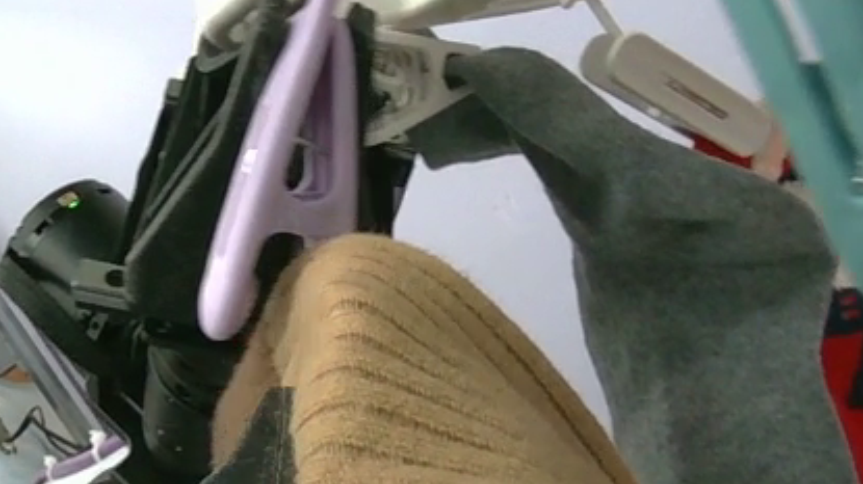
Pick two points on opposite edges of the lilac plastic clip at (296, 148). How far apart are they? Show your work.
Actual span ≈ 2.2 cm
Opposite edges: (247, 132), (356, 168)
Span in the image = √((356 - 247)² + (168 - 132)²) = 115 px
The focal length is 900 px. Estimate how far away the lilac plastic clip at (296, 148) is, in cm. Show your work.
Depth = focal length · actual span / span in the image = 900 · 2.2 / 115 = 17.2 cm
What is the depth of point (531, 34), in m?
0.624
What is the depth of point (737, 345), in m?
0.210
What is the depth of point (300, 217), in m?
0.175
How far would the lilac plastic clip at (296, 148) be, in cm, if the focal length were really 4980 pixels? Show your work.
Depth = focal length · actual span / span in the image = 4980 · 2.2 / 115 = 95.3 cm
